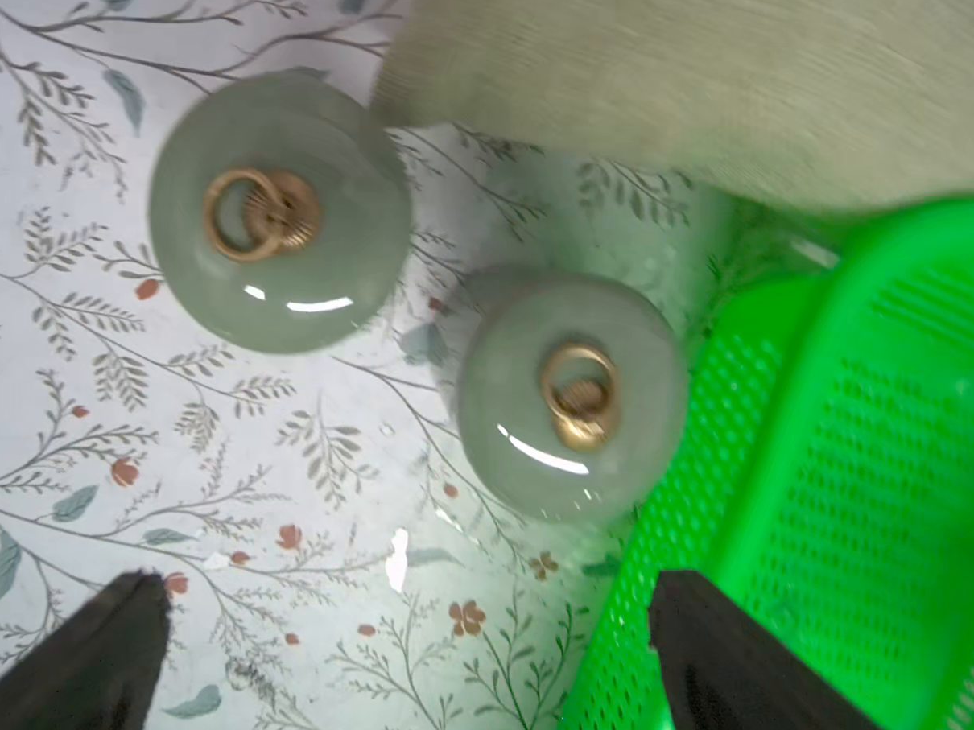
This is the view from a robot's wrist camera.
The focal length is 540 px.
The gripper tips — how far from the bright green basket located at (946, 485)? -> about 13.5 inches
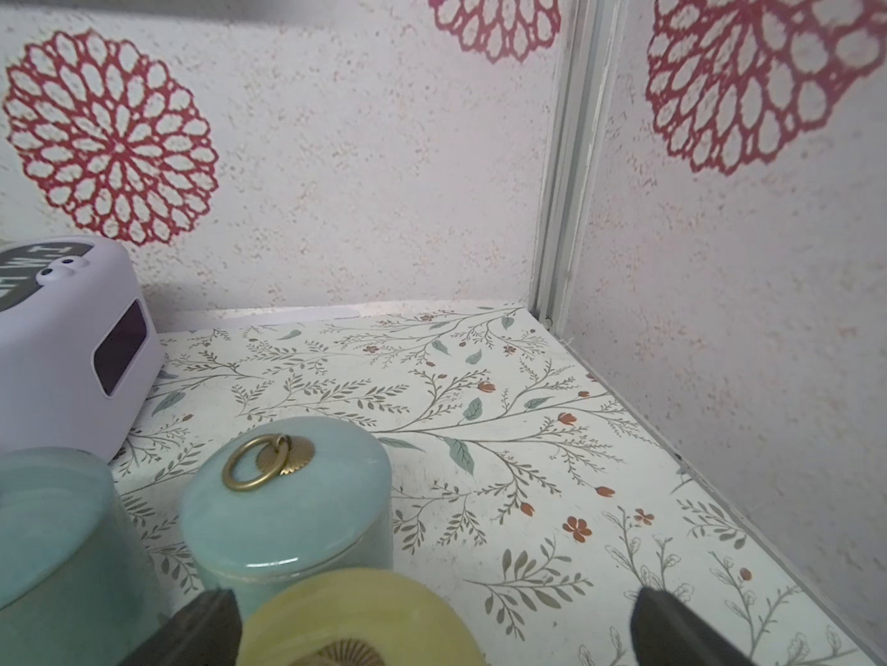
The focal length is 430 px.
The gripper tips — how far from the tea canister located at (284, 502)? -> about 3.1 inches
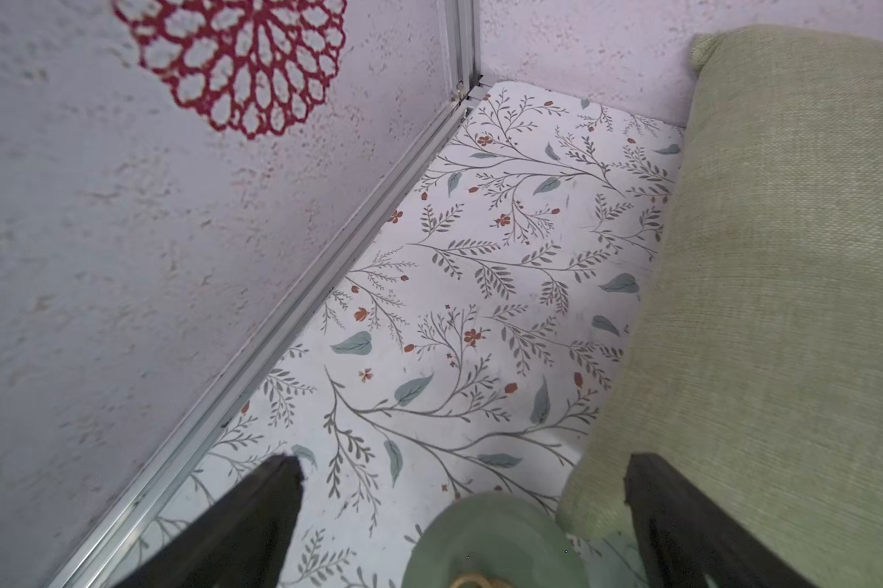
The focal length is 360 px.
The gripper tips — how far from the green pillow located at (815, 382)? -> about 5.7 inches
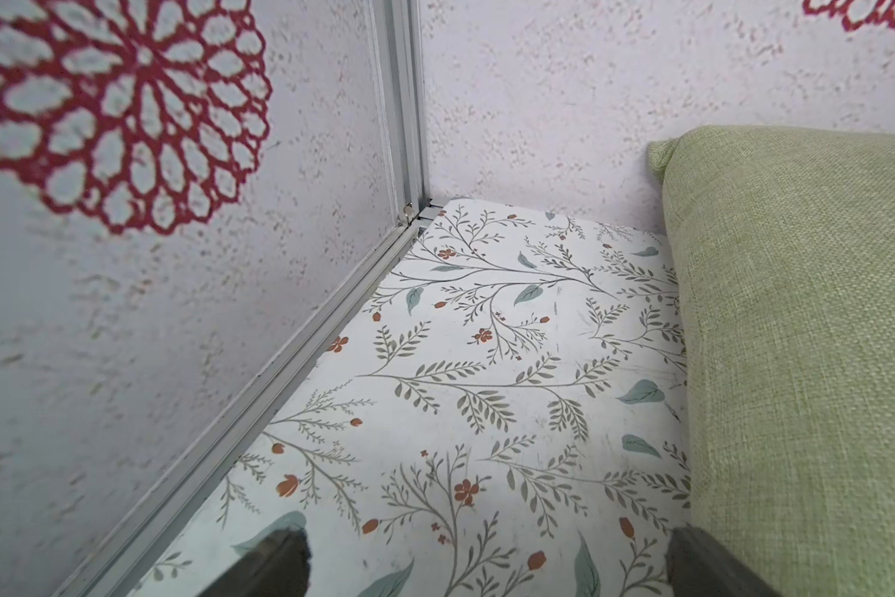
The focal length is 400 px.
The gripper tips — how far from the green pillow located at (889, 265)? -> about 7.4 inches
